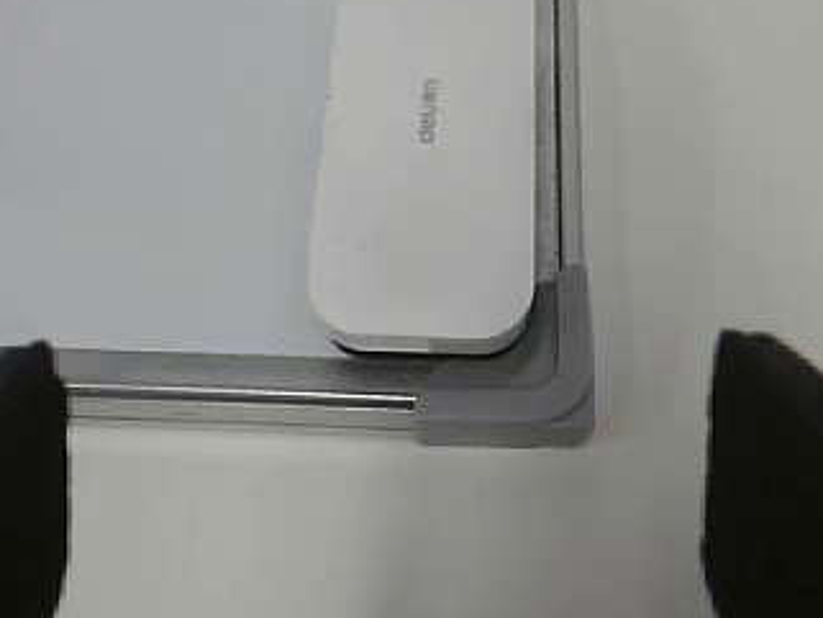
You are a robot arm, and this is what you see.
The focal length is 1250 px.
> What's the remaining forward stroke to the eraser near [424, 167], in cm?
roughly 22.3 centimeters
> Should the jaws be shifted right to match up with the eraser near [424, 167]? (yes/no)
yes
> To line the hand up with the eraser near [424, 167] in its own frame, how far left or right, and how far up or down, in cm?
1.6 centimeters right, then 7.5 centimeters down
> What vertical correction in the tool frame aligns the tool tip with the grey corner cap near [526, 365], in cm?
11.2 centimeters down
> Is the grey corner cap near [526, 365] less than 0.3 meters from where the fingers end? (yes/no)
yes
